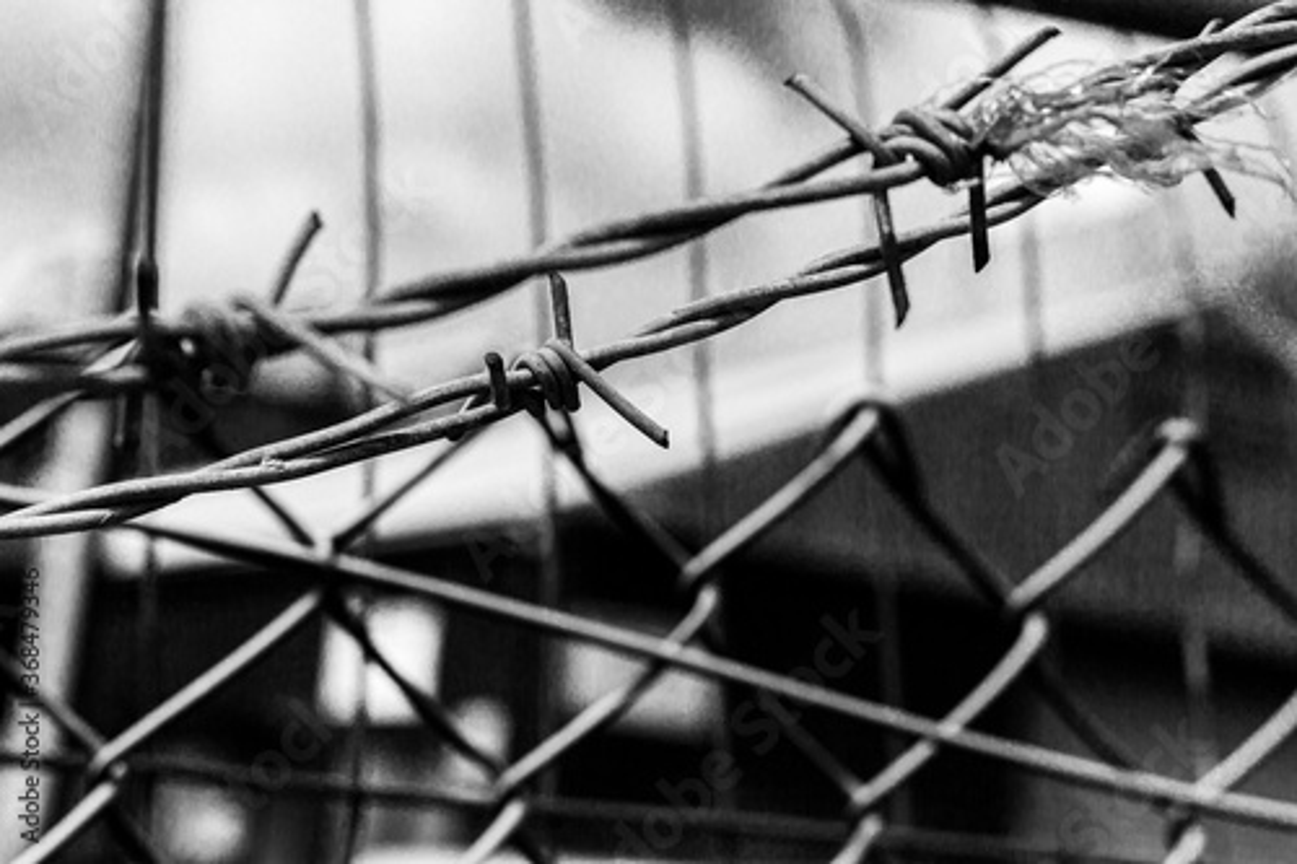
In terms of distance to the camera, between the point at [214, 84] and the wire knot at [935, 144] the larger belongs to the point at [214, 84].
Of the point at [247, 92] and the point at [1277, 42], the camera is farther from the point at [247, 92].
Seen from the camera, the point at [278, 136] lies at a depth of 65.3 centimetres.
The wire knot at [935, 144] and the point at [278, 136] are 25.3 centimetres apart.
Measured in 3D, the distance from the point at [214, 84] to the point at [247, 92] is 0.9 centimetres.
